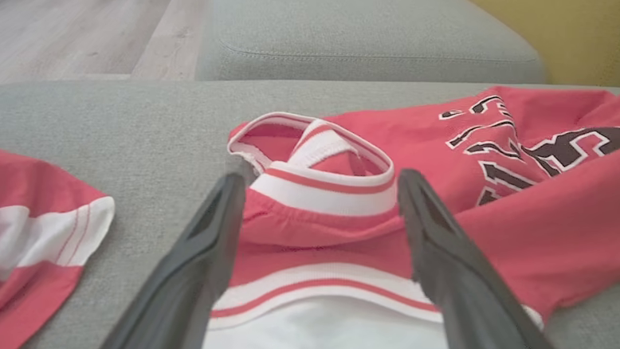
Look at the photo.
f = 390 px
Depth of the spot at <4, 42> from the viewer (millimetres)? 1249 millimeters
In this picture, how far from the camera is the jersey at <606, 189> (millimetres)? 193 millimeters
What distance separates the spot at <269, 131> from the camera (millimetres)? 241 millimeters
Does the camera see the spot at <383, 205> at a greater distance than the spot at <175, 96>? no
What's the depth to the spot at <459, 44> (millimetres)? 580 millimeters
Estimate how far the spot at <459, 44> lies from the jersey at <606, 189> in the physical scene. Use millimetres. 447 millimeters
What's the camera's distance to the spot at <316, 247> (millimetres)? 177 millimeters
